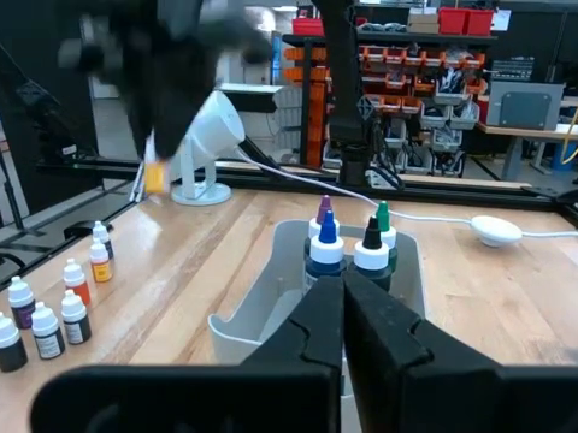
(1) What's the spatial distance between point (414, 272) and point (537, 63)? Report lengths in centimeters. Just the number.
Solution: 378.5
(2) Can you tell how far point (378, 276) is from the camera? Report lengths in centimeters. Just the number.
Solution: 30.3
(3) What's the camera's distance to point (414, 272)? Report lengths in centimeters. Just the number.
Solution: 32.3
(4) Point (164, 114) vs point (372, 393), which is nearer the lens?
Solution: point (372, 393)
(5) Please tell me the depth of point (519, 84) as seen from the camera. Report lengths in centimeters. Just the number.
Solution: 191.7
